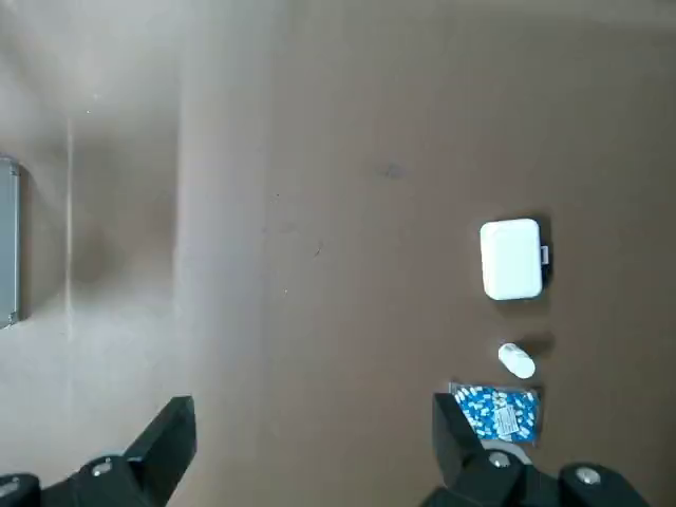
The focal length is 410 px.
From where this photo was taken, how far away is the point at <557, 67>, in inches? 21.9 in.
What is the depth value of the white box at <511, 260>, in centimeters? 54.9 cm.
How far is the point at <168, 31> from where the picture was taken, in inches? 22.5 in.
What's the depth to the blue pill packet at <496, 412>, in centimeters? 60.0 cm.
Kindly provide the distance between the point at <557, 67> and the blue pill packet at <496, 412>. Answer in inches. 19.6 in.
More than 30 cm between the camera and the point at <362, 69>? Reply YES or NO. YES.
